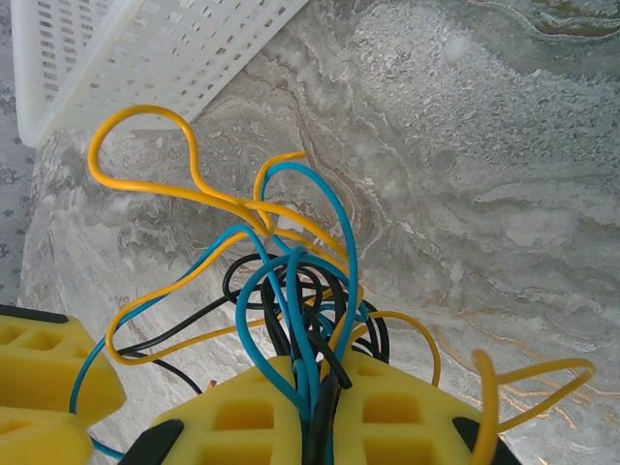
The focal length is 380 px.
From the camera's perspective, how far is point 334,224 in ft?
0.70

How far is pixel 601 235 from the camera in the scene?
13.7cm

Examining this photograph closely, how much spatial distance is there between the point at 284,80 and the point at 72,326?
0.19 metres

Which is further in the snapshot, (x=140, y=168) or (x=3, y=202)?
(x=3, y=202)

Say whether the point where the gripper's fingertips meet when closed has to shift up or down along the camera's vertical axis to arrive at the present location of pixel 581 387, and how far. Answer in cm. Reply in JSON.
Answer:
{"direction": "down", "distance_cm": 2.1}

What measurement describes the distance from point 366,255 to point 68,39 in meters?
0.29

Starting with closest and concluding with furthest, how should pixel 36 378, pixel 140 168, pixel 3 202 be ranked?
pixel 36 378
pixel 140 168
pixel 3 202

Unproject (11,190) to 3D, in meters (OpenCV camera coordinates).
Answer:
(-0.471, -0.067, 0.587)

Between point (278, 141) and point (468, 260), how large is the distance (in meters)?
0.14

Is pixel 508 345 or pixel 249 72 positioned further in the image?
pixel 249 72

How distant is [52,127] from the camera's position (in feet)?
0.70

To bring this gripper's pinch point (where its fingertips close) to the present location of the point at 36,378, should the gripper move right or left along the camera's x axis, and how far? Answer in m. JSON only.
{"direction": "left", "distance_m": 0.085}

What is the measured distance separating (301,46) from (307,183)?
91mm

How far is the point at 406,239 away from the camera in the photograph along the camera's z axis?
18.5cm

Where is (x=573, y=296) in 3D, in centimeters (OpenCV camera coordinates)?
(9.9, 2.4, 14.1)

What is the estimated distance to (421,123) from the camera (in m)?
0.19

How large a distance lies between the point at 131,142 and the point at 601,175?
37.7 centimetres

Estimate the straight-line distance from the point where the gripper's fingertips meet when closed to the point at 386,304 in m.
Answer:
0.10

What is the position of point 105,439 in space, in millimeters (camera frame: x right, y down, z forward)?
(-193, 193, 350)

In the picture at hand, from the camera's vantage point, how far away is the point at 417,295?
179 millimetres

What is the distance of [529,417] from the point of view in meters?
0.14

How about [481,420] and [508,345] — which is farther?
[508,345]

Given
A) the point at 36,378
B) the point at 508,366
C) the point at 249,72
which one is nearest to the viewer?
the point at 36,378

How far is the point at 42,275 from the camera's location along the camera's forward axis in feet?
1.63

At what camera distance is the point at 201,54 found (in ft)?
0.75

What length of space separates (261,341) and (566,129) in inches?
7.63

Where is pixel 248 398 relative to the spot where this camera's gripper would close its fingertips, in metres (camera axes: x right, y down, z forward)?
(-0.013, -0.004, -0.022)
